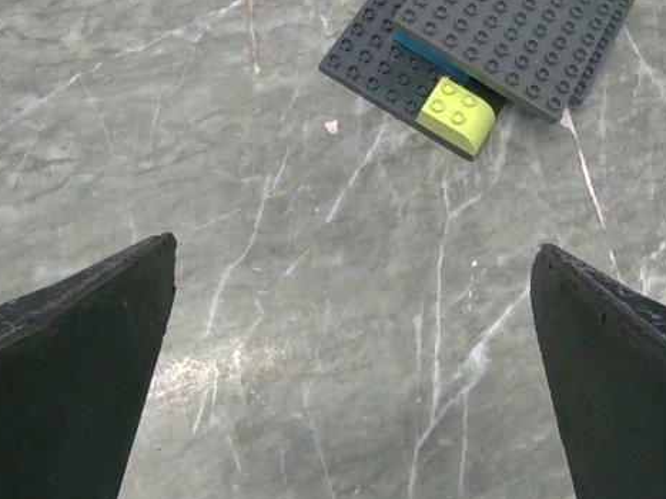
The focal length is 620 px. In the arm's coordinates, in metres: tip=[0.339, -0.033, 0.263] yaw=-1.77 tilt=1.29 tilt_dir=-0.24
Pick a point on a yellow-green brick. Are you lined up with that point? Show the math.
Yellow-green brick: pixel (455, 116)
Where the gripper would land, going straight down: (307, 364)
Offset right in the picture ≈ 0.089 m
Offset up in the picture ≈ 0.161 m
Picture right, in the arm's axes = (cos(yaw), sin(yaw)) = (cos(-1.77), sin(-1.77)) = (-0.198, -0.980)
Picture up, in the arm's axes = (-sin(yaw), cos(yaw)) = (0.980, -0.198)
Move = offset right × picture right + offset up × picture up = 0.089 × (-0.198, -0.980) + 0.161 × (0.980, -0.198) = (0.140, -0.119) m
Target = tip + move = (0.339, -0.033) + (0.140, -0.119) = (0.479, -0.152) m
Length of the move = √(0.140² + (-0.119)²) = 0.184 m
Lined up (within 0.02 m)? 0.184 ≥ 0.02, so no
